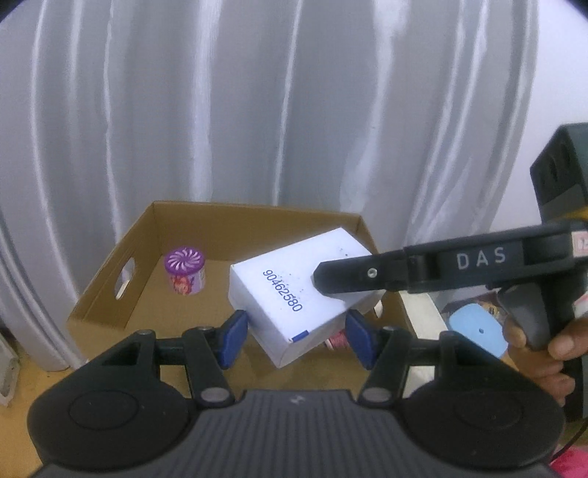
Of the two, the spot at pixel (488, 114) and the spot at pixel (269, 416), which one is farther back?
The spot at pixel (488, 114).
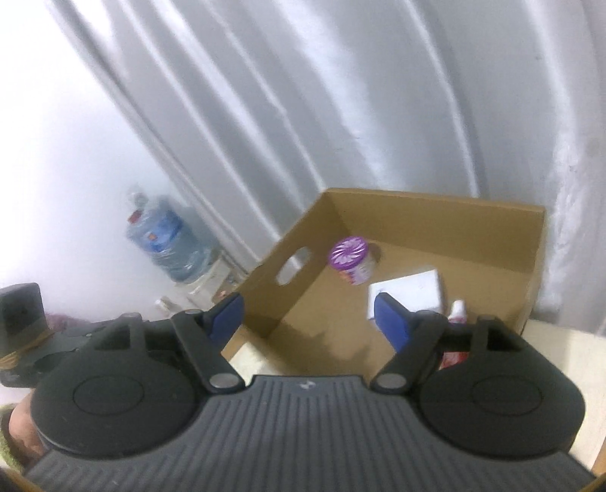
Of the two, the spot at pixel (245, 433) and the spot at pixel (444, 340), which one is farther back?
The spot at pixel (444, 340).
